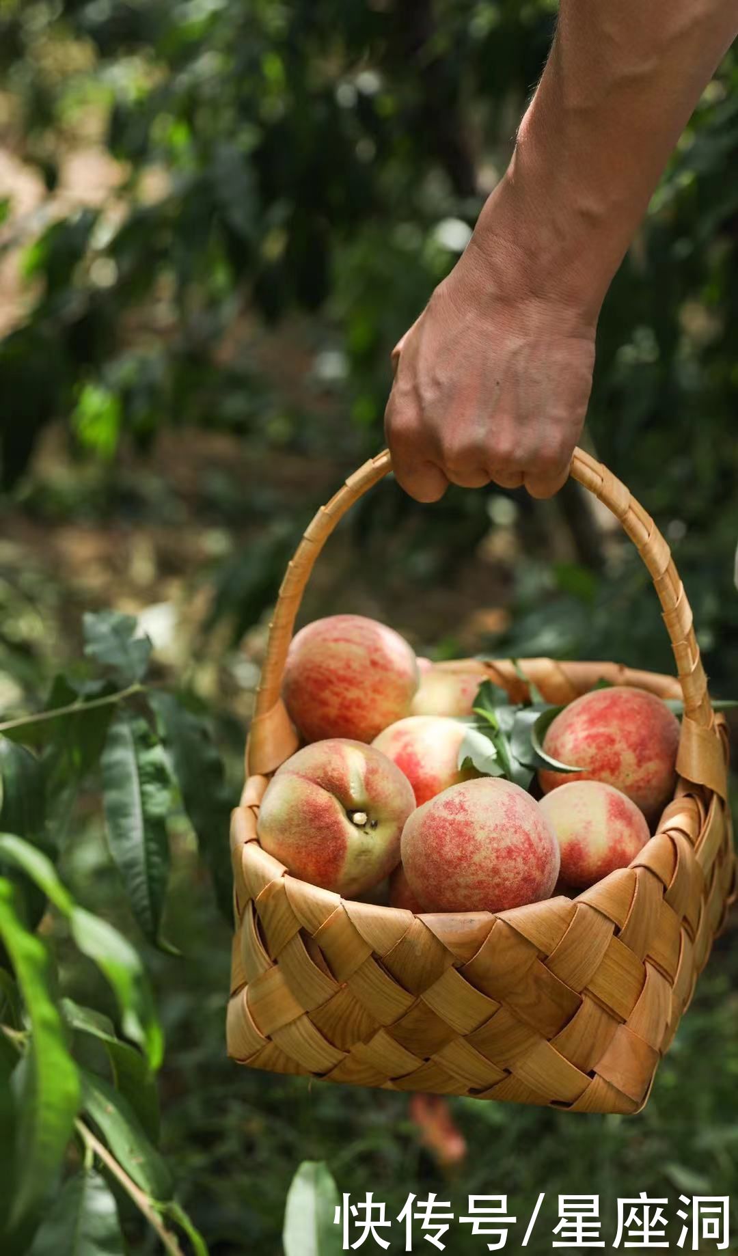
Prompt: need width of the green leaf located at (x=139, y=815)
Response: For the green leaf located at (x=139, y=815), the width is 3.0 cm.

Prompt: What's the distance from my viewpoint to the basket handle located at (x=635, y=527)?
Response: From where the picture was taken, the basket handle located at (x=635, y=527) is about 80.9 cm away.

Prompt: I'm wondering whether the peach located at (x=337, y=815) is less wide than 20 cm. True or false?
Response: True

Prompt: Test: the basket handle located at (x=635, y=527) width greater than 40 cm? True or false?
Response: False

